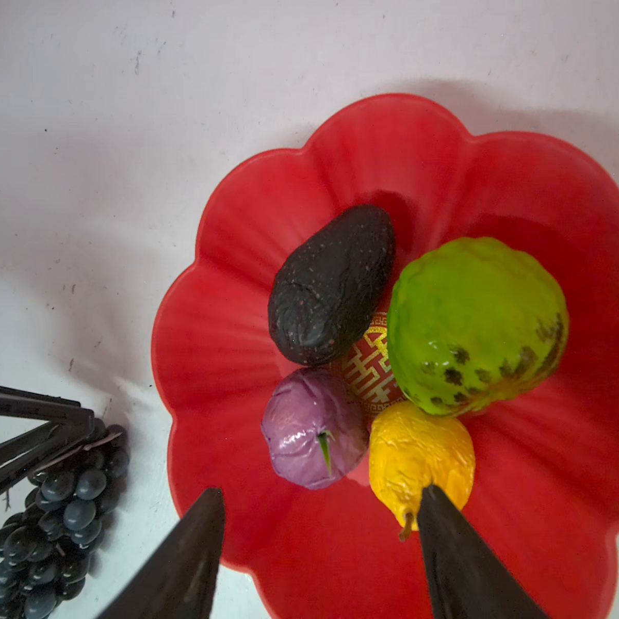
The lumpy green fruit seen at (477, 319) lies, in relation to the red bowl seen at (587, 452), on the left side of it in the image.
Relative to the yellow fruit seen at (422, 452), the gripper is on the left.
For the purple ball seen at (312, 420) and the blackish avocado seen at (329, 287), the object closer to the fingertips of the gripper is the purple ball.
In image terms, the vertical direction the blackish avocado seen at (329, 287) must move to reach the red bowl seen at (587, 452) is down.
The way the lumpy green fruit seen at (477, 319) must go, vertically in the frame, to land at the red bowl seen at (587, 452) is down.
